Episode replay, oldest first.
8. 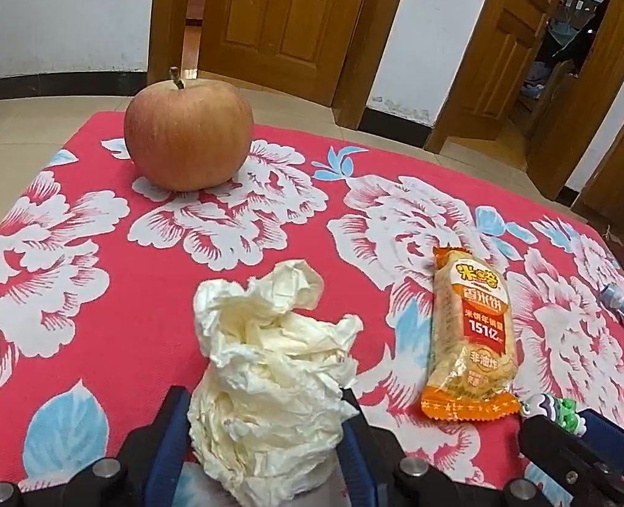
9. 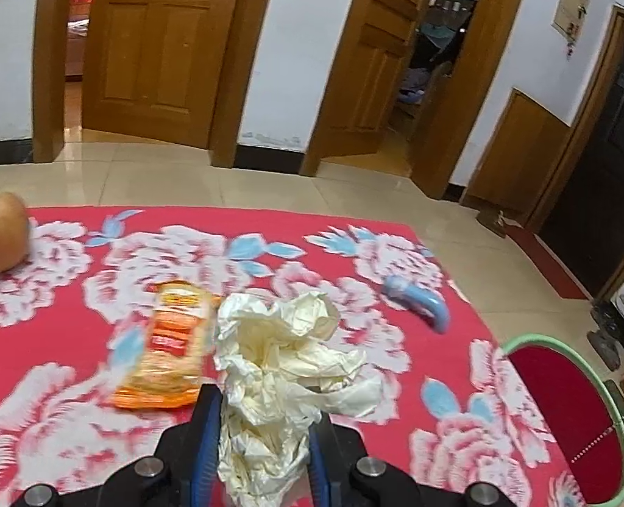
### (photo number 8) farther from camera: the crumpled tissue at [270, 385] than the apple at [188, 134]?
nope

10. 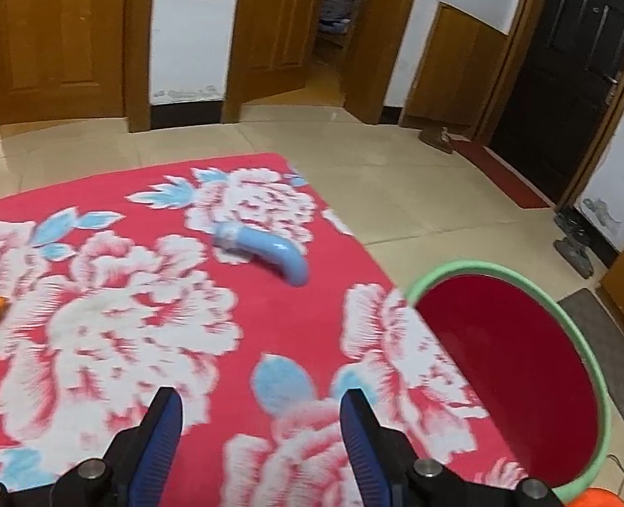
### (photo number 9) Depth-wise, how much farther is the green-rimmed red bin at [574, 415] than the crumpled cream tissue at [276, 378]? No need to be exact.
Approximately 0.29 m.

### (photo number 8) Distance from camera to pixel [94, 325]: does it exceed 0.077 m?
yep

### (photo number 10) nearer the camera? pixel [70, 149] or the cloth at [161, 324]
It's the cloth at [161, 324].

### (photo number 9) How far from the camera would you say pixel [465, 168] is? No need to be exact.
About 2.25 m.

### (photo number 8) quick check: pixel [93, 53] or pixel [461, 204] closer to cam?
Pixel [461, 204] is in front.

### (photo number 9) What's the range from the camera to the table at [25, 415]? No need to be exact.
Its depth is about 0.15 m.

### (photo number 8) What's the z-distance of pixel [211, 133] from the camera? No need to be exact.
Somewhere near 0.17 m.

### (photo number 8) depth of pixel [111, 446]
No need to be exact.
0.10 m, roughly.

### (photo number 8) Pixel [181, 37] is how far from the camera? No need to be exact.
1.48 m, roughly.

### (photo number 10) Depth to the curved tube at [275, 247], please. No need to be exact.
Maybe 0.25 m.

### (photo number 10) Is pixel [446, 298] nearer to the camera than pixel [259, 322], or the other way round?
Pixel [259, 322] sits closer.

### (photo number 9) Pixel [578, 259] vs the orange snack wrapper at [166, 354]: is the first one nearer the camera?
nope

